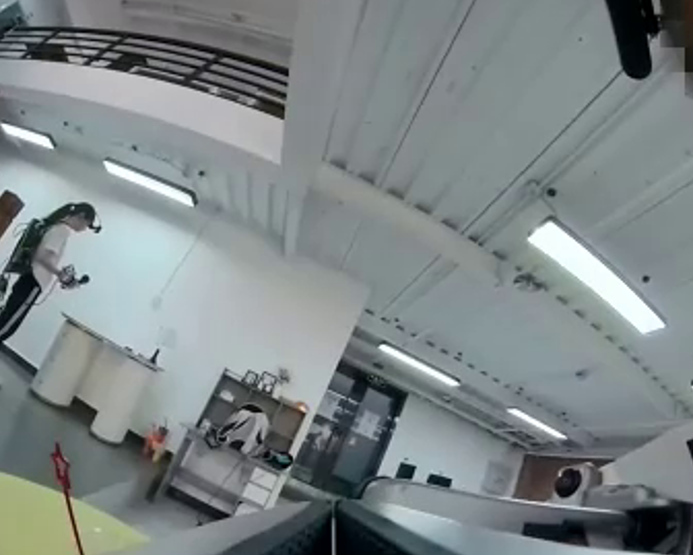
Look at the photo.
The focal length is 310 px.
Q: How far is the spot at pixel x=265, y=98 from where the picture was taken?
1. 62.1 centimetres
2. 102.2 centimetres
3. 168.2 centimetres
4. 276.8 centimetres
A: 4.
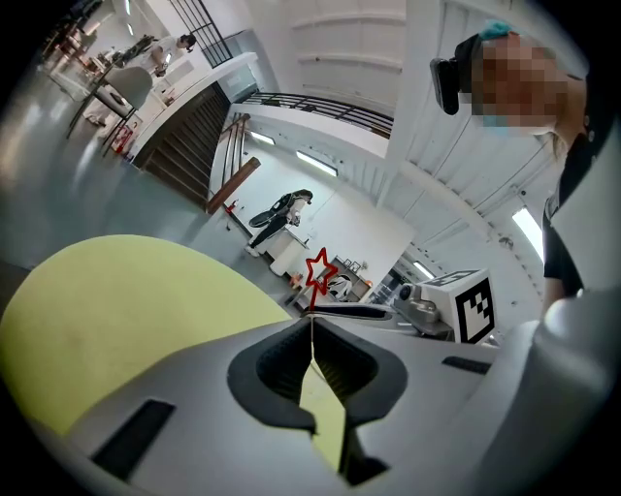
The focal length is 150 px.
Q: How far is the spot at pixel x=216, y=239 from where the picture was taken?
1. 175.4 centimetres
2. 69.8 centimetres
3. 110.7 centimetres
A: 1.
